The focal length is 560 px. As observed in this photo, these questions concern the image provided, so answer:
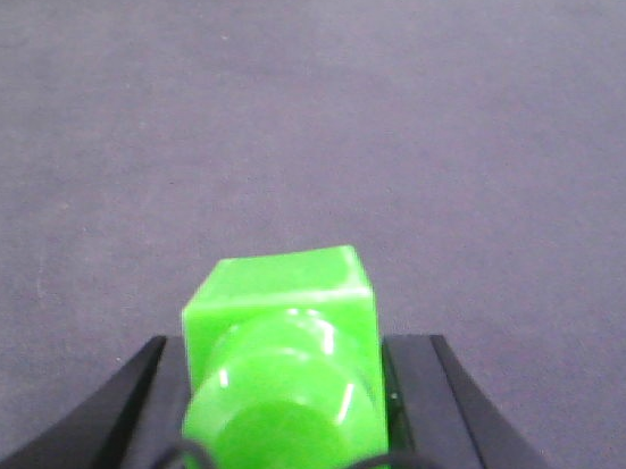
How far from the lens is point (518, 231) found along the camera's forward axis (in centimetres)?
54.5

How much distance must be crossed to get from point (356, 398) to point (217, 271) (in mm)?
46

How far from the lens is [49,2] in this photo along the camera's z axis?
0.756 meters

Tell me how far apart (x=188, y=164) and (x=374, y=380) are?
1.692 feet

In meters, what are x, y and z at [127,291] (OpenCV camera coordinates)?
(-0.160, 0.049, 0.483)

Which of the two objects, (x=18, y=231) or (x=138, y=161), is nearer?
(x=18, y=231)

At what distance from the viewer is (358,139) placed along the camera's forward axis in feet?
2.016

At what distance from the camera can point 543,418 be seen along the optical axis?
1.413ft

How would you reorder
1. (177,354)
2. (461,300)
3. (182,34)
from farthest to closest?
(182,34)
(461,300)
(177,354)

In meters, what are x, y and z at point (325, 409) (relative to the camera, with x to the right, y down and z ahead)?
(0.002, 0.026, 0.085)

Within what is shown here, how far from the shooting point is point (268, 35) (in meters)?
0.733

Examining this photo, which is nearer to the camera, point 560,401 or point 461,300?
point 560,401

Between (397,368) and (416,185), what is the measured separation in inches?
19.14

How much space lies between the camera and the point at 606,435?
1.394 ft

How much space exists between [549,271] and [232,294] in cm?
47.0

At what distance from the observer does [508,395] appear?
440mm

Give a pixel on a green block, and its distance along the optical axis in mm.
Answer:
(281, 308), 99 mm

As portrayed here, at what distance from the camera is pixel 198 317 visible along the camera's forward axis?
99mm
